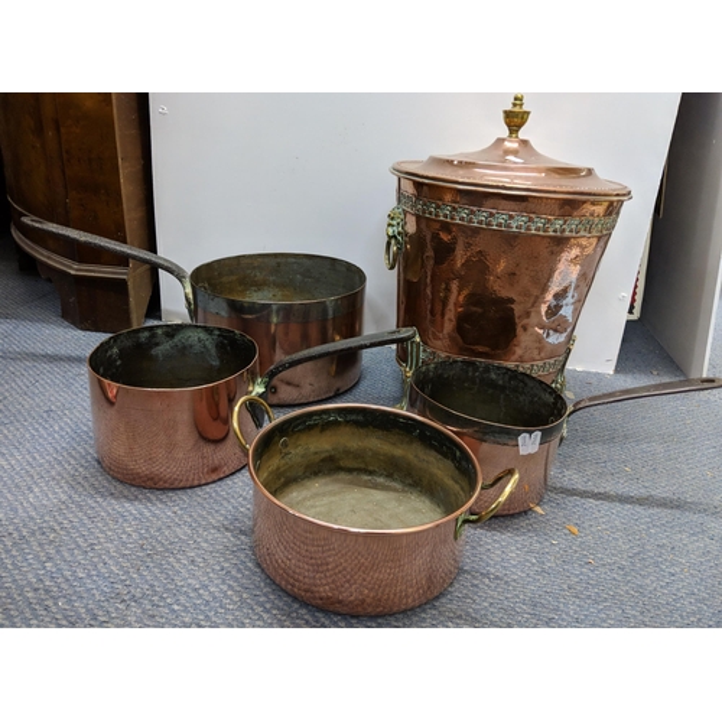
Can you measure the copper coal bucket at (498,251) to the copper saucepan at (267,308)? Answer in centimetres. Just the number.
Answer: 32.0
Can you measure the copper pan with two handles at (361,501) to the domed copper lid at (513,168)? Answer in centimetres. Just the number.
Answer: 43.6
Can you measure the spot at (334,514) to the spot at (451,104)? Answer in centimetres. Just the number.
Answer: 65.1
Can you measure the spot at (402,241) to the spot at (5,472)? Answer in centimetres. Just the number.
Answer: 57.4
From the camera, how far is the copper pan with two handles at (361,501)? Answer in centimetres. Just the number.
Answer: 113.4
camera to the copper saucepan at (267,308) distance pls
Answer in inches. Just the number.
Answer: 51.7
